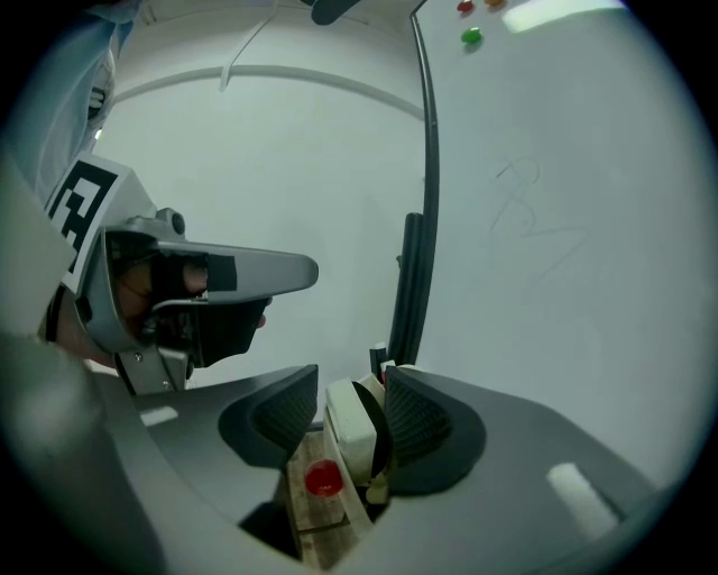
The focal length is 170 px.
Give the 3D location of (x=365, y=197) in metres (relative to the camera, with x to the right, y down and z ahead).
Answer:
(0.030, -0.421, 0.748)

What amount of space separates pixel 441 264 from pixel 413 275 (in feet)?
0.11

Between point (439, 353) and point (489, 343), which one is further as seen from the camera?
point (439, 353)

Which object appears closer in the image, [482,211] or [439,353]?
[482,211]

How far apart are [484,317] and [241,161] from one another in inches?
36.72

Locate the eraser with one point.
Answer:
[350,432]

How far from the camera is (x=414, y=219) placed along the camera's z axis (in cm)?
16.8

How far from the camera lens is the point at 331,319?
30.32 inches

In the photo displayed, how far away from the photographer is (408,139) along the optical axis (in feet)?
2.55

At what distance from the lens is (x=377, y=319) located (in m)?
0.85

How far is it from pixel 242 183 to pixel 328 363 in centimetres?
91.0

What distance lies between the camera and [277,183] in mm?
617

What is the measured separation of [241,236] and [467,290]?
0.77 meters

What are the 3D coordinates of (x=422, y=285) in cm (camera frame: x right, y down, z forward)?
(6.6, 0.0, 16.9)

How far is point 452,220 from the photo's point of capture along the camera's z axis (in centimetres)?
13.5

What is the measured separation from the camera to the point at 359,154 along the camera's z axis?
2.326ft

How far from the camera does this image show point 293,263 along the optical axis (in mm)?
106
